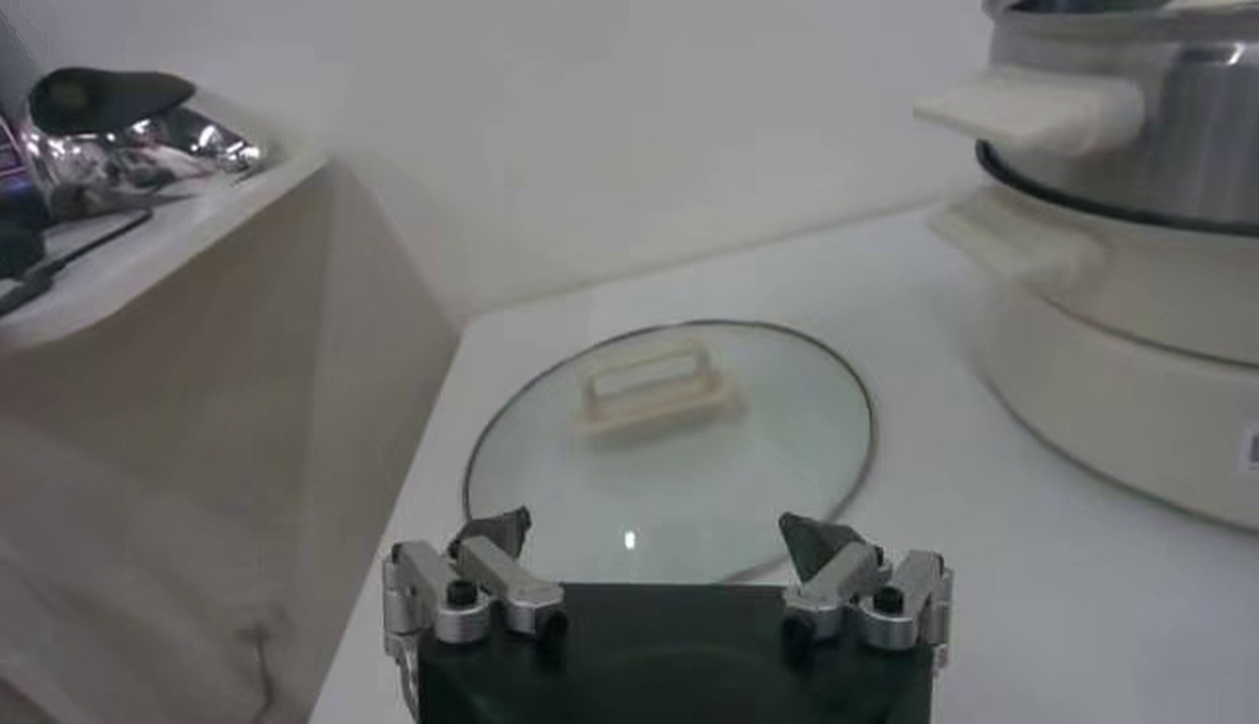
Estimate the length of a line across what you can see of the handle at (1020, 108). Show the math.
Physical size ≈ 8.5 cm
Opposite edges: (928, 99), (1141, 122)
Size in pixels = sqrt((1141 - 928)^2 + (122 - 99)^2) = 214 px
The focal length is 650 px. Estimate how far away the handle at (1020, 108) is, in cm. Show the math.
Distance from the camera = focal length * physical size / size in pixels = 650 * 8.5 / 214 = 25.8 cm
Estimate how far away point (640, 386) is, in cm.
43.8
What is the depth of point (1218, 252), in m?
0.239
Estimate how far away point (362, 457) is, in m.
0.802
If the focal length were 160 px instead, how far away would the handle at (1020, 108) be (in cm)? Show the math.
Distance from the camera = focal length * physical size / size in pixels = 160 * 8.5 / 214 = 6.4 cm
